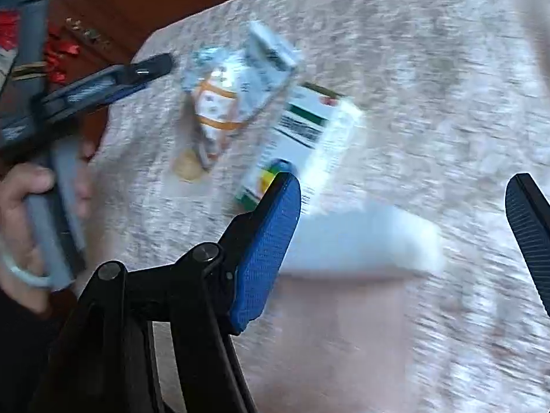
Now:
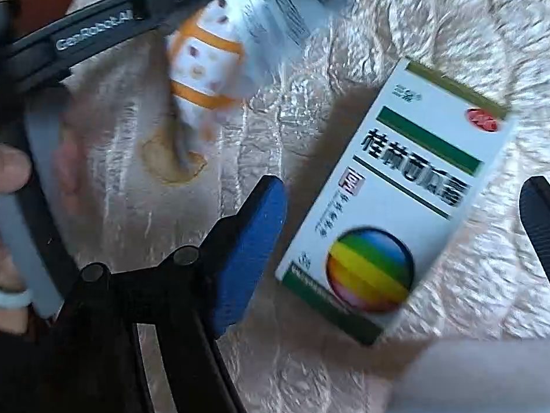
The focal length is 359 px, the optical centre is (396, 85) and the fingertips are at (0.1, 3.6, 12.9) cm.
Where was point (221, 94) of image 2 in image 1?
[228, 121]
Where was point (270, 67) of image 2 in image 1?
[255, 105]
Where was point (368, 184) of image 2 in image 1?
[280, 139]
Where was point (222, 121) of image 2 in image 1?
[231, 136]
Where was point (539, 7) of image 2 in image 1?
[382, 49]
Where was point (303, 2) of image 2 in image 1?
[269, 68]
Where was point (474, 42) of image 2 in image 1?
[348, 75]
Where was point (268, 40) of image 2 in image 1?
[251, 89]
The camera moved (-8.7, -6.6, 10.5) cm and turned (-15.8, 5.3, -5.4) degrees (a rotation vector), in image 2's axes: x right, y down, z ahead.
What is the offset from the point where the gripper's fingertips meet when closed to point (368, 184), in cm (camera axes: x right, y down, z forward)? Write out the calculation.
In image 1: (280, 139)
Lens distortion: small
Corrected for the turn = (280, 139) rotated by (15.8, -5.3, 5.4) degrees = (242, 26)
Shift in y = 26 − 184 = -158 px
Pixels from centre = 26 − 85 = -59 px
Depth = (focal length × move down − pixels from centre × move ahead) ÷ shift = (359 × (-6.6) − (-59) × 10.5) ÷ (-158) = (-2369.4 − (-619.5)) ÷ (-158) = -1749.9 ÷ (-158) = 11.1 cm
Right of the camera = (x − centre x) × depth ÷ focal length = (368 − 396) × 11.1 ÷ 359 = -0.9 cm
Down from the camera = (y − centre y) × depth ÷ focal length = (184 − 85) × 11.1 ÷ 359 = 3.1 cm
From the fingertips = (right, down, depth) − fingertips = (-0.9, 3.1, 11.1) − (0.1, 3.6, 12.9) = (-1.0, -0.5, -1.8) cm
Between the fingers? yes
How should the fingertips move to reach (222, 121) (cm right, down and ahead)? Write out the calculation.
In image 1: (231, 136)
Lens distortion: noticeable, but triangulation still works here
Corrected for the turn = (231, 136) rotated by (15.8, -5.3, 5.4) degrees = (188, 18)
Shift in y = 18 − 121 = -103 px
Pixels from centre = 18 − 85 = -67 px
Depth = (focal length × move down − pixels from centre × move ahead) ÷ shift = (359 × (-6.6) − (-67) × 10.5) ÷ (-103) = (-2369.4 − (-703.5)) ÷ (-103) = -1665.9 ÷ (-103) = 16.2 cm
Right of the camera ≈ -8.6 cm
Down from the camera ≈ 1.8 cm
From the fingertips = (right, down, depth) − fingertips = (-8.6, 1.8, 16.2) − (0.1, 3.6, 12.9) = (-8.7, -1.8, 3.3) cm
Between the fingers? no
